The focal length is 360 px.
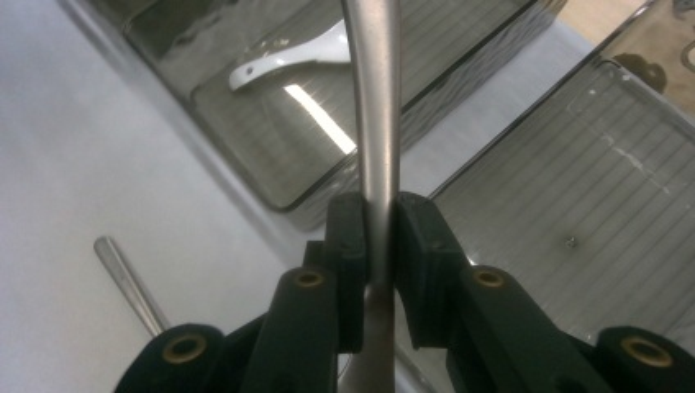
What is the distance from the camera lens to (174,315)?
9.35 inches

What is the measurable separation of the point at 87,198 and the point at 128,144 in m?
0.05

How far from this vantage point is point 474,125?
25.9 centimetres

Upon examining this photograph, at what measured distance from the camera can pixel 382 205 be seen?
8.7 cm

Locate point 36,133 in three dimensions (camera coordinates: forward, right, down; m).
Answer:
(0.280, -0.245, -0.050)

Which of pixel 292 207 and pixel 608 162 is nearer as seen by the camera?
pixel 292 207

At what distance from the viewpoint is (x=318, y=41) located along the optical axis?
0.26 metres

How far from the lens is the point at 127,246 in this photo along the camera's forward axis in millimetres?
252

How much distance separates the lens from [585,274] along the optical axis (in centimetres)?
22.8

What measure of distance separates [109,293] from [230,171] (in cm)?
11.8

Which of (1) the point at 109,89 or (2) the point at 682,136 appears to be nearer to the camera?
(2) the point at 682,136

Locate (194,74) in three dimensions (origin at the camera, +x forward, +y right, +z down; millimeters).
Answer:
(267, -115, -92)

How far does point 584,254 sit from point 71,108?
0.40m

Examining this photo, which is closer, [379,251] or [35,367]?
[379,251]

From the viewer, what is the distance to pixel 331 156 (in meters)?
0.26

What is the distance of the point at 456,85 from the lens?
216 millimetres

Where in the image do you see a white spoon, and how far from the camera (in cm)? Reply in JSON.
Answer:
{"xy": [287, 56], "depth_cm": 26.4}

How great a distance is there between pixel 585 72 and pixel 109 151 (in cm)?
36.5
